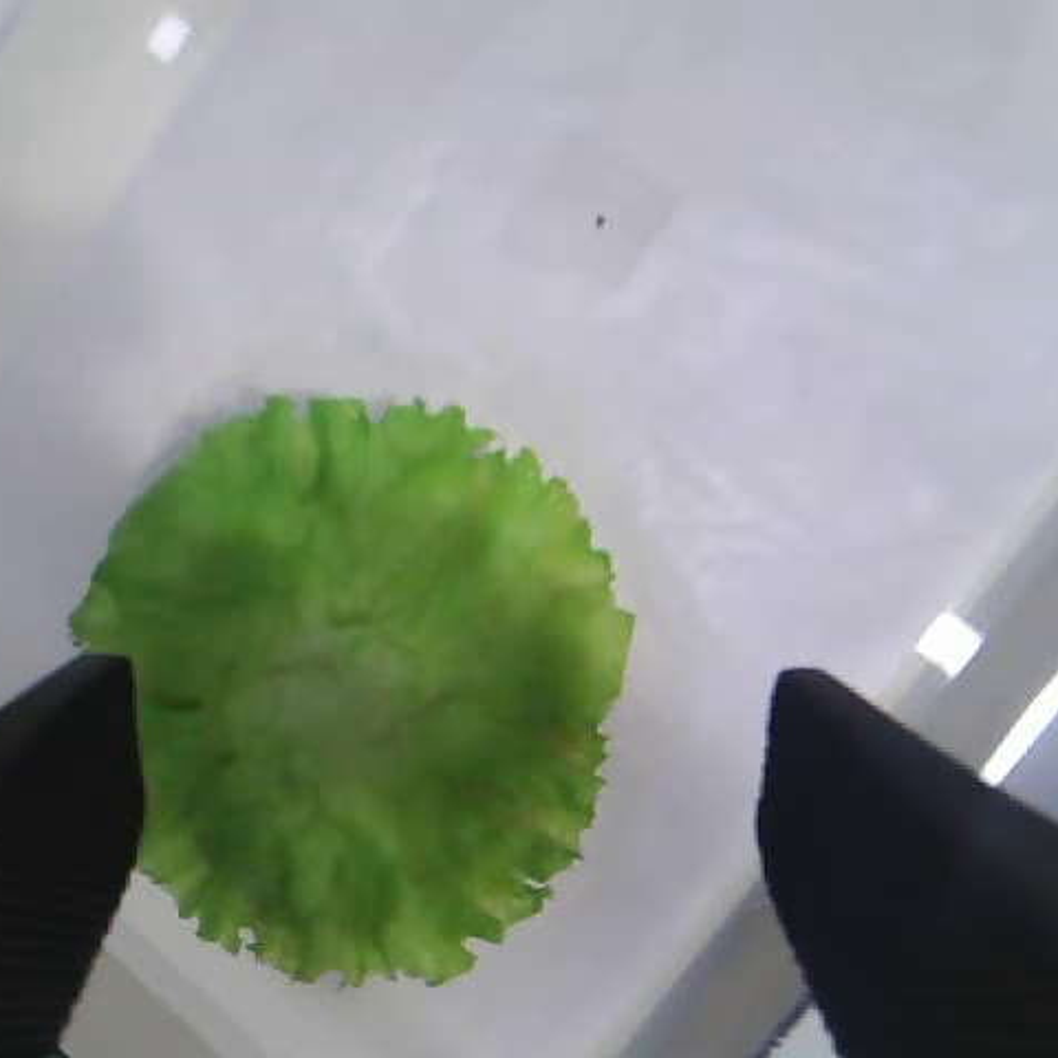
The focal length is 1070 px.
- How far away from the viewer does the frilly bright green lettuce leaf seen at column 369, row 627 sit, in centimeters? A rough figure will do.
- 22cm
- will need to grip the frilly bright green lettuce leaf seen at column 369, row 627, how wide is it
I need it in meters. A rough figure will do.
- 0.11m
